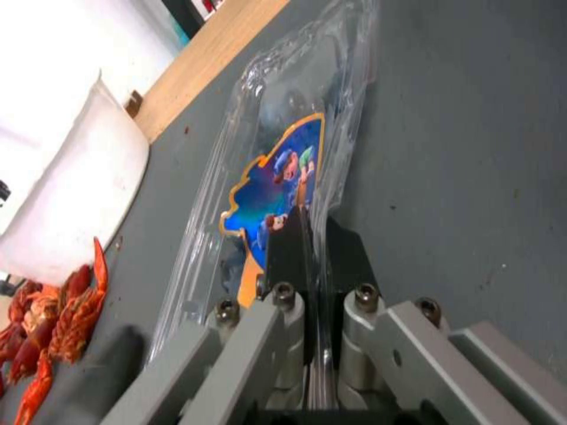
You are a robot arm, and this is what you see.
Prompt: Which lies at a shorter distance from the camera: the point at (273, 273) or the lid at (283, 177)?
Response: point at (273, 273)

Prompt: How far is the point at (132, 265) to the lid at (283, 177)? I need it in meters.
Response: 0.199

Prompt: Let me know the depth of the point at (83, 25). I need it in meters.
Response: 0.512

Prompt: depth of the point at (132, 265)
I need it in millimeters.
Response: 279

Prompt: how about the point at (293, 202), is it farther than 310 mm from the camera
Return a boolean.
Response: false

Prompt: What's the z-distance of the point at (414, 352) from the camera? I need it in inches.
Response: 2.6

